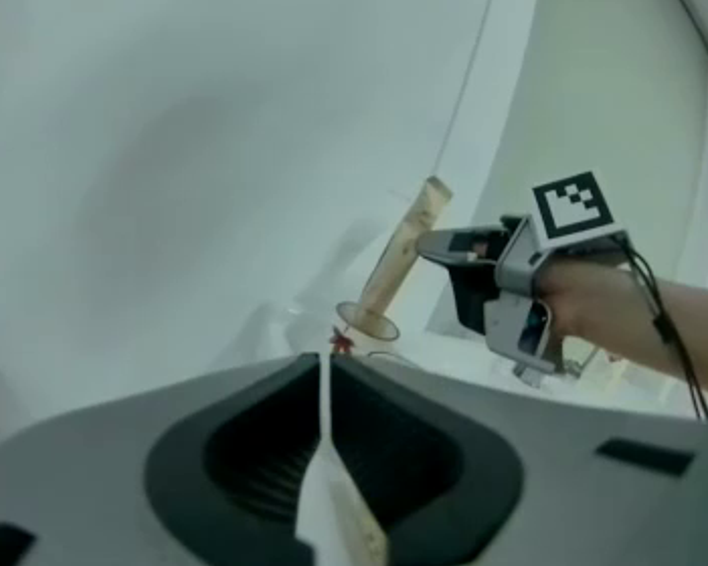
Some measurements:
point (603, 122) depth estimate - 0.681 m.
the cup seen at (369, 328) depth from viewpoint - 0.337 m.
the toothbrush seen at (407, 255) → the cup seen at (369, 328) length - 0.090 m.
